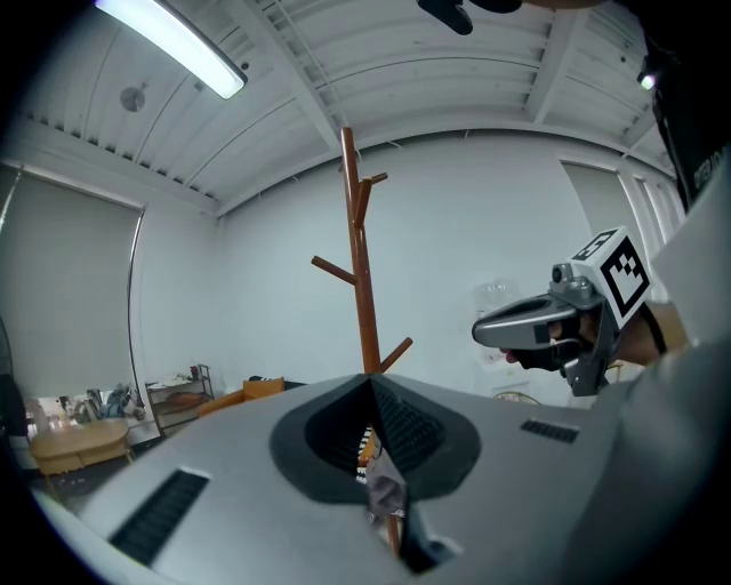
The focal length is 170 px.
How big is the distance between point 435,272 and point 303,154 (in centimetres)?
167.3

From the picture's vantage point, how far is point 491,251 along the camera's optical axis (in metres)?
1.081

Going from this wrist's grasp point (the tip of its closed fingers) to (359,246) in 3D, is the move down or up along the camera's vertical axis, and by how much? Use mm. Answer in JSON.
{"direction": "up", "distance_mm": 143}

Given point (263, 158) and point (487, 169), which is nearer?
point (487, 169)

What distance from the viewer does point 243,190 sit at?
5.250ft

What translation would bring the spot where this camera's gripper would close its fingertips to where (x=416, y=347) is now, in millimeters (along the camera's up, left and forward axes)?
(-334, -340, 1057)

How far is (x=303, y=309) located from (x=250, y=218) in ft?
4.571

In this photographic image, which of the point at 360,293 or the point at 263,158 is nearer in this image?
the point at 360,293

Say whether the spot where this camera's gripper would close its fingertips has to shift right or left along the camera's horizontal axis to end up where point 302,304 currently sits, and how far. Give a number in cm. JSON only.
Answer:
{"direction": "left", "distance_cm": 57.5}

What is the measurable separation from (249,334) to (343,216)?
1521 mm

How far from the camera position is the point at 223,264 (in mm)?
1829

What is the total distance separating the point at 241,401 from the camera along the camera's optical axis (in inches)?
50.26

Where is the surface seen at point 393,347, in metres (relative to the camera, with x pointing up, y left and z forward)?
(-0.397, -0.190, 1.211)

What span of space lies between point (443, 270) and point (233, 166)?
2.334m

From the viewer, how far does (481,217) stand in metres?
1.118

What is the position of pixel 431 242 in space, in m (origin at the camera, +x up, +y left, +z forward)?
(0.377, -0.474, 1.208)

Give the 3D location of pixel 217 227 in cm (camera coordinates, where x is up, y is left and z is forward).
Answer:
(90.8, 206.9, 185.5)

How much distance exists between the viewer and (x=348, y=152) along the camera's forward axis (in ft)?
1.134

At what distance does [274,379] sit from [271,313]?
2.046ft

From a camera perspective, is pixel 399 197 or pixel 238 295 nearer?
pixel 399 197

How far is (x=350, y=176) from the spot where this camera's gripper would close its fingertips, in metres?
0.388

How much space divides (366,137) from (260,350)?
2.239 metres

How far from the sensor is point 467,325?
1.084 metres

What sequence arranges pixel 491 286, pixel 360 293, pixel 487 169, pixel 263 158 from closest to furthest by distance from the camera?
pixel 360 293 → pixel 491 286 → pixel 487 169 → pixel 263 158

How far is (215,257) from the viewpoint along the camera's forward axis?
1818mm

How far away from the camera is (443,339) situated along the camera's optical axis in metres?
1.122

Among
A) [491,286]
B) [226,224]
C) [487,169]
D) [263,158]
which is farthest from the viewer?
[226,224]
